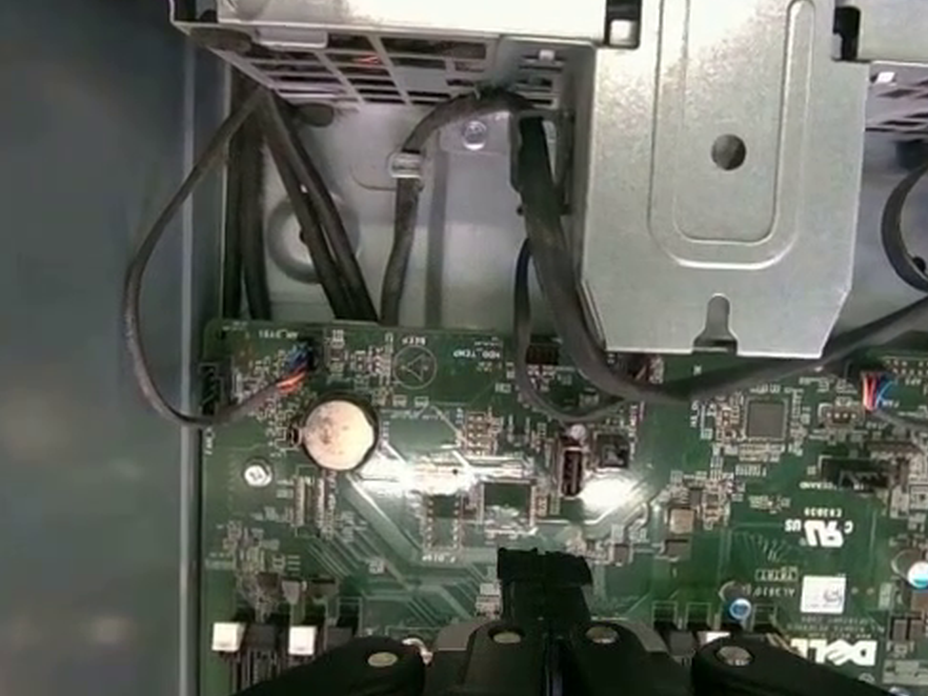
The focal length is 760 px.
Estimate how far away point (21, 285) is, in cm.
13.1
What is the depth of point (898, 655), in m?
0.23
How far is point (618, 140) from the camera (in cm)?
13.1
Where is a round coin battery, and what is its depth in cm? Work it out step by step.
Pixel: (340, 431)
Opposite edges: (300, 433), (376, 433)
Size in the image = 376 - 300 = 76 px
Real size ≈ 2.2 cm
Distance = focal length · real size / size in the image = 760 · 2.2 / 76 = 22.0 cm
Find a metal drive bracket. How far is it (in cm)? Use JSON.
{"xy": [726, 111], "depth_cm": 13.1}
